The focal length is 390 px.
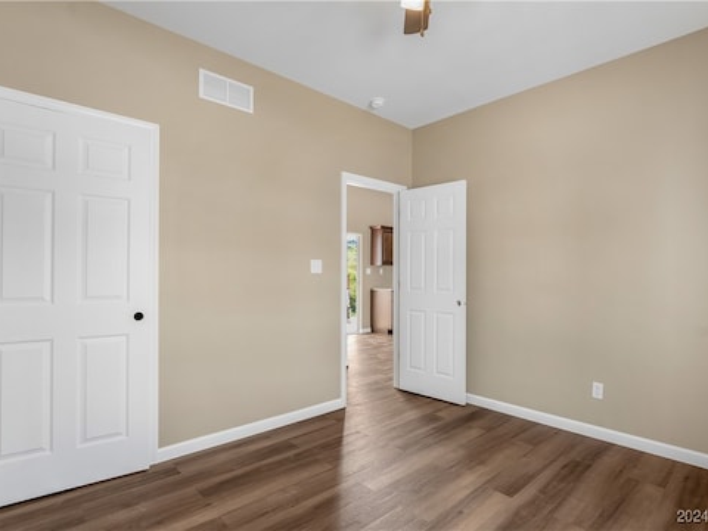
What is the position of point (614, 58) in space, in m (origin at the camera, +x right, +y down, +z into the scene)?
(1.97, -1.57, 2.84)

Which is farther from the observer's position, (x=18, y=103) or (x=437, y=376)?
(x=437, y=376)

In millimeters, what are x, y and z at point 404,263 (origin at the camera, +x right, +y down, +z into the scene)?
(568, -24, 4235)

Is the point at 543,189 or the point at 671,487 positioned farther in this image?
the point at 543,189

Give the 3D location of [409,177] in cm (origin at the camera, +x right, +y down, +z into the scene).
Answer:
(64, -99, 441)

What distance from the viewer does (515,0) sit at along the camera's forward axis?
228cm

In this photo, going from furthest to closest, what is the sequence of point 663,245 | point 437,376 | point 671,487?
point 437,376 > point 663,245 > point 671,487

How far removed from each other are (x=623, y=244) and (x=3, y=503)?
4.18 metres

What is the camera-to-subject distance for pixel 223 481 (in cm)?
248

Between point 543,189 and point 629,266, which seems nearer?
point 629,266

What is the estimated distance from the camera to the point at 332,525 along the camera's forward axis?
200cm

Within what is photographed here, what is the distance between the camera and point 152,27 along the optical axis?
8.98 ft

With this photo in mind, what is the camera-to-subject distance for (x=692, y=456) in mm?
2473

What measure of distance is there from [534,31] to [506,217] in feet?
4.96

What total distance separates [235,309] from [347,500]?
1.58 metres

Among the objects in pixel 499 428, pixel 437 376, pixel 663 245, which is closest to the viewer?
pixel 663 245

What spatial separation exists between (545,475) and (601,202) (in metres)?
2.03

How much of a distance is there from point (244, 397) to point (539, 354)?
248 centimetres

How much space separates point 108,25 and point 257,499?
118 inches

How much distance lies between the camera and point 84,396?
2.48 meters

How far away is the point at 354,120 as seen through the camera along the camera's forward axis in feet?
12.7

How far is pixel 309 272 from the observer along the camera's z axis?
355 cm

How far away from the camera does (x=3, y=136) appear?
226cm
